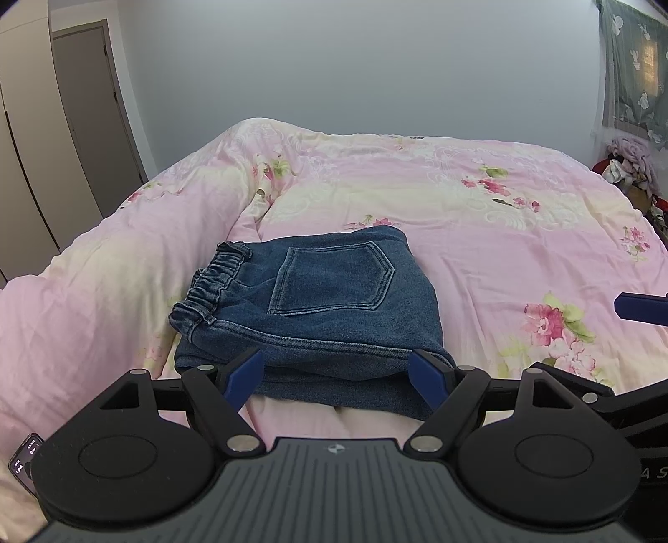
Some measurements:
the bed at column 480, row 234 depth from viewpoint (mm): 497
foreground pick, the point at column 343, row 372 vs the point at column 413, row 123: point at column 343, row 372
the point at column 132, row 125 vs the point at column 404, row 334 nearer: point at column 404, row 334
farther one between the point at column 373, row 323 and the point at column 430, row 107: point at column 430, row 107
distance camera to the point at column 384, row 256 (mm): 388
